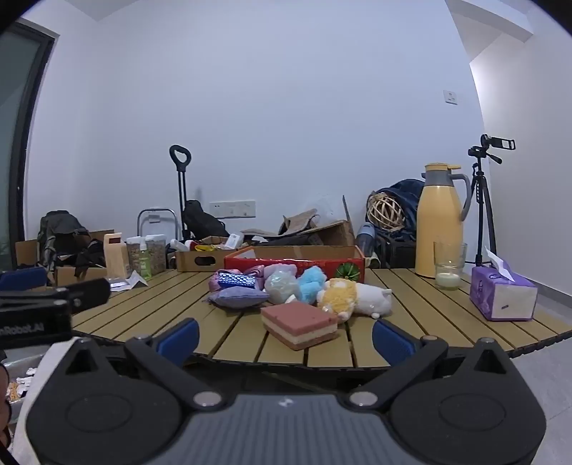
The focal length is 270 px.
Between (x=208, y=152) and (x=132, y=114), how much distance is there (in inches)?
26.74

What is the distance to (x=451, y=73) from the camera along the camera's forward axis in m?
1.089

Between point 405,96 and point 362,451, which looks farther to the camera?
point 405,96

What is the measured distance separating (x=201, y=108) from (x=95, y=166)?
87.6 centimetres

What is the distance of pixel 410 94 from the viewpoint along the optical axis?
1.160 m

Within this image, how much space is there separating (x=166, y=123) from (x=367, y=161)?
3.855ft

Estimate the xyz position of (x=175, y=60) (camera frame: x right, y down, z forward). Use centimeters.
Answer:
(-72.1, -127.5, 124.8)

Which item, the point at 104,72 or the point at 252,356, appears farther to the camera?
the point at 104,72

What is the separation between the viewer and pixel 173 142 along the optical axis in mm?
1346

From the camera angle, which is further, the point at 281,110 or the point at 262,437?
the point at 281,110

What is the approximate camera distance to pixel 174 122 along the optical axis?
1323 millimetres

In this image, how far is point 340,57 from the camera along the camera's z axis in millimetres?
1164

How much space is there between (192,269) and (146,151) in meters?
1.047

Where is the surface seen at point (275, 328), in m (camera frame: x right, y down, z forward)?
(-0.017, 0.097, 0.362)

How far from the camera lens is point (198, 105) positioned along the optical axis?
1.294 m

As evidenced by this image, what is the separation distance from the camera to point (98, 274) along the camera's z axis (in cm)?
83.7

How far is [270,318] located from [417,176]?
1232mm

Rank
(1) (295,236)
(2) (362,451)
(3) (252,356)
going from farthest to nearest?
(1) (295,236)
(3) (252,356)
(2) (362,451)

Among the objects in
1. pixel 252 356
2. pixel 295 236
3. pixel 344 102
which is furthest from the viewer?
pixel 344 102

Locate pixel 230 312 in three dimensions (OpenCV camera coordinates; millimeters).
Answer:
(-100, 95, 457)

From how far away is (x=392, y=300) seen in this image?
490mm

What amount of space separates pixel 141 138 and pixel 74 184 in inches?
27.51

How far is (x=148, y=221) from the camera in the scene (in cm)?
143.7
